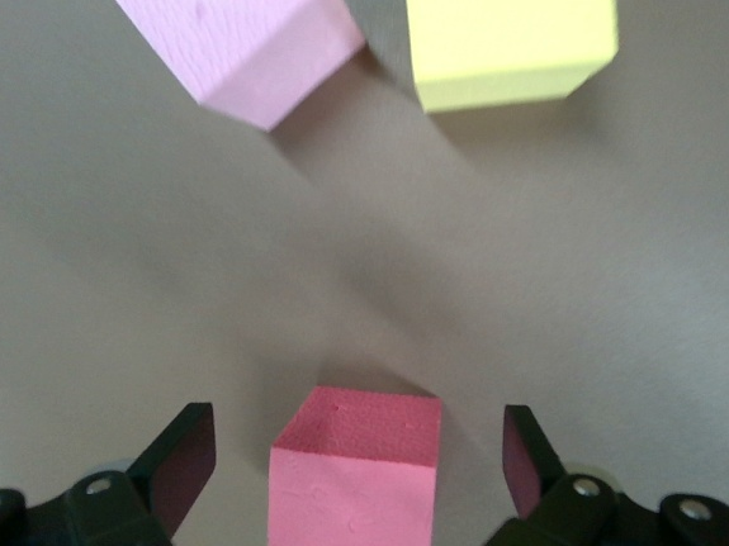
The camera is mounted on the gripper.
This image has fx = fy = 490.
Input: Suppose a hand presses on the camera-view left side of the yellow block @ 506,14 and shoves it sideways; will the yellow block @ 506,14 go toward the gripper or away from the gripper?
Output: away from the gripper
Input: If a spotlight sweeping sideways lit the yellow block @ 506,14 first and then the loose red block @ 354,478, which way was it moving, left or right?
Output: left
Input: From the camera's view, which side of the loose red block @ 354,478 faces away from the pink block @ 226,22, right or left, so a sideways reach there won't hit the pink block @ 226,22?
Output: right
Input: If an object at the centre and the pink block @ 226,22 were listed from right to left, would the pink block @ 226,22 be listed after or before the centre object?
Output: after
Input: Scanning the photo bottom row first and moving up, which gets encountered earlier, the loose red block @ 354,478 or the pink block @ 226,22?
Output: the loose red block
